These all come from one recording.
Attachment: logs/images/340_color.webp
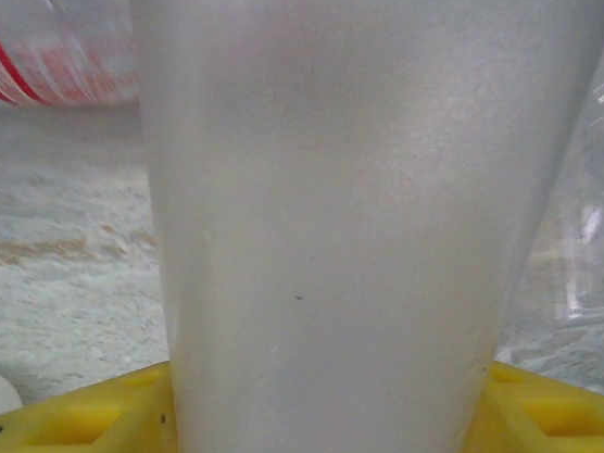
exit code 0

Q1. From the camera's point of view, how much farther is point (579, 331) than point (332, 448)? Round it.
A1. 13 centimetres

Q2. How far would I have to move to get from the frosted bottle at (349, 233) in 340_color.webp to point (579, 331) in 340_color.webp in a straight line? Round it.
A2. 20 centimetres

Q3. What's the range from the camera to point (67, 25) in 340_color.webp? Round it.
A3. 12 centimetres

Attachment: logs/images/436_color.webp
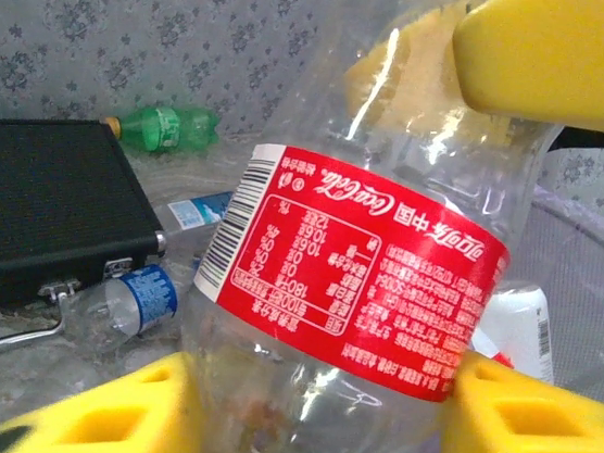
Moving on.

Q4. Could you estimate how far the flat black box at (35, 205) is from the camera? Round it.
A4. 40 centimetres

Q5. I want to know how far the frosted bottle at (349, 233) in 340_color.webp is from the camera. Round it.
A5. 6 centimetres

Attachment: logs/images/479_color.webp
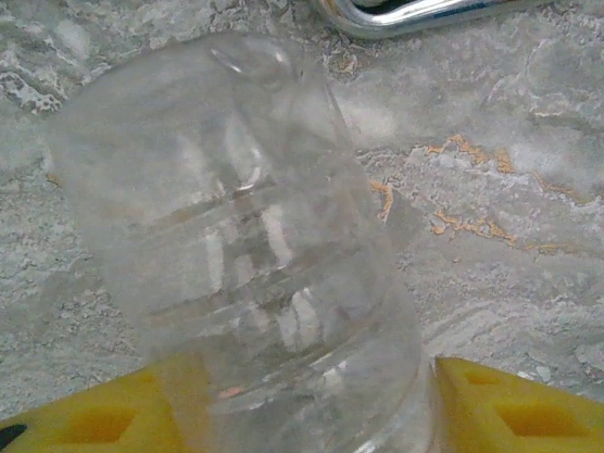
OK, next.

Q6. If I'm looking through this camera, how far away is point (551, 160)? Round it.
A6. 12 centimetres

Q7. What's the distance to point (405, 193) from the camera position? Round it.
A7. 12 centimetres

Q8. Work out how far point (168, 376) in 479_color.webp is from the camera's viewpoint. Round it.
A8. 8 centimetres

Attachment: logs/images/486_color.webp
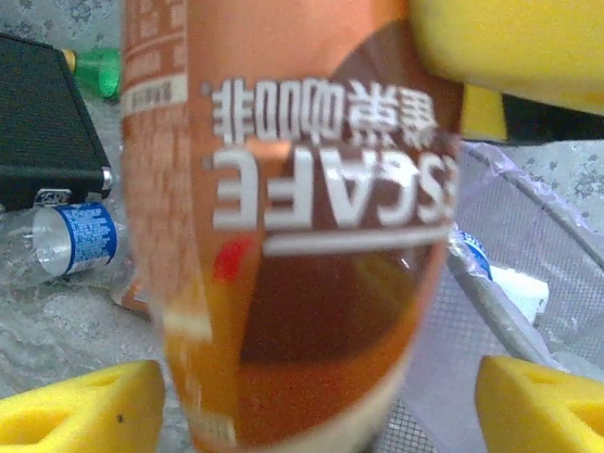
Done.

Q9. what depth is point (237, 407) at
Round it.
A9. 6 centimetres

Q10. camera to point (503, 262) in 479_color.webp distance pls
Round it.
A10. 12 centimetres

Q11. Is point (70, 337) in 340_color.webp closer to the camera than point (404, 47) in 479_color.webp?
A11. Nope

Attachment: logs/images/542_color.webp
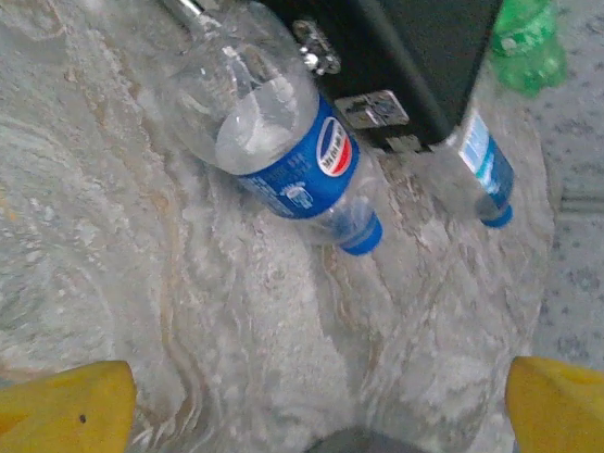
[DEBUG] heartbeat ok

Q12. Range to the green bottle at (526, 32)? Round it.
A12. 38 centimetres

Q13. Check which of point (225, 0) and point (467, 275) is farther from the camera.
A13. Point (467, 275)

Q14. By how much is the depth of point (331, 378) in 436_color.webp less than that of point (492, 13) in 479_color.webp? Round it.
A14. 4 centimetres

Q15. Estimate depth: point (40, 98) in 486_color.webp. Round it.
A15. 41 centimetres

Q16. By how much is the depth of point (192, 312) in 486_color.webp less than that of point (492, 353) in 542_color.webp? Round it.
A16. 43 centimetres

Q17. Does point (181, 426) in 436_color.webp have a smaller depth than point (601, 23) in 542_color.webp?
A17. Yep

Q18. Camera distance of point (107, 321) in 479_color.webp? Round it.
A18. 12 centimetres

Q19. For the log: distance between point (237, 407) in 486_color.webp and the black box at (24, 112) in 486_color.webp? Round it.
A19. 42 centimetres

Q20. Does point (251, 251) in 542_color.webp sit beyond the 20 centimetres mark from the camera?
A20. Yep

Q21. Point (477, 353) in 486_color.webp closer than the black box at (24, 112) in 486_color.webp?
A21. Yep

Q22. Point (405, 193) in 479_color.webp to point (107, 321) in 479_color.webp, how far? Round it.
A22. 9 centimetres

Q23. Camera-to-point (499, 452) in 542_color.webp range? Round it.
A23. 53 centimetres

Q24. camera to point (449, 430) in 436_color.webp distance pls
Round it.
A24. 9 centimetres

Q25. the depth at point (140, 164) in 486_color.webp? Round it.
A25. 6 centimetres

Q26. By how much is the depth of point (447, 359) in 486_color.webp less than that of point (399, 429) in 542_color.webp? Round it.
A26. 18 centimetres

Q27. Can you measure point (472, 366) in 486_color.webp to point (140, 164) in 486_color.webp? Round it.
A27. 16 centimetres

